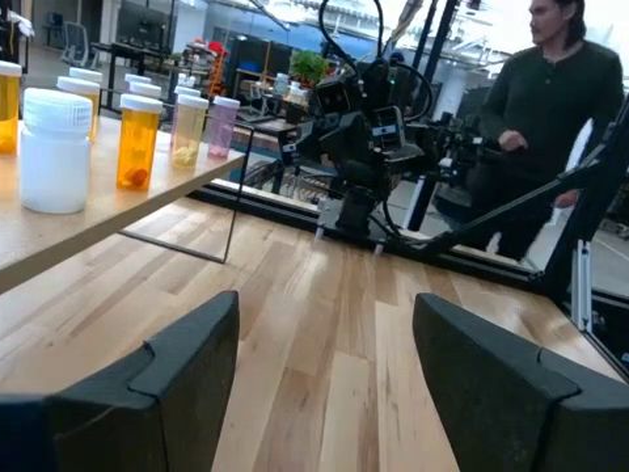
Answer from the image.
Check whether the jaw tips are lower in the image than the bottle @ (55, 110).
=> Yes.
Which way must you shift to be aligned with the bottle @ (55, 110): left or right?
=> Confirmed: left.
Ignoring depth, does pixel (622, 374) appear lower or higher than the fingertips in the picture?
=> Pixel (622, 374) is lower in the picture.
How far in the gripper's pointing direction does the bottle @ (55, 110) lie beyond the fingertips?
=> Around 121 mm forward.
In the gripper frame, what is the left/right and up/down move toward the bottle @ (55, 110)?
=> The gripper should go 130 mm left and 44 mm up.
